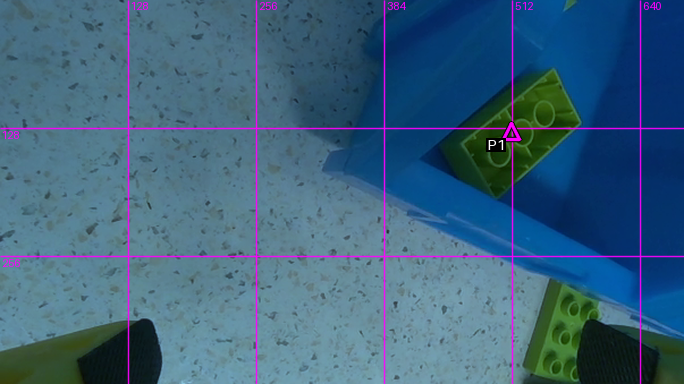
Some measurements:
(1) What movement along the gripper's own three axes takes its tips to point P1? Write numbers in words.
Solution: Six centimetres right, zero centimetres up, twelve centimetres forward.
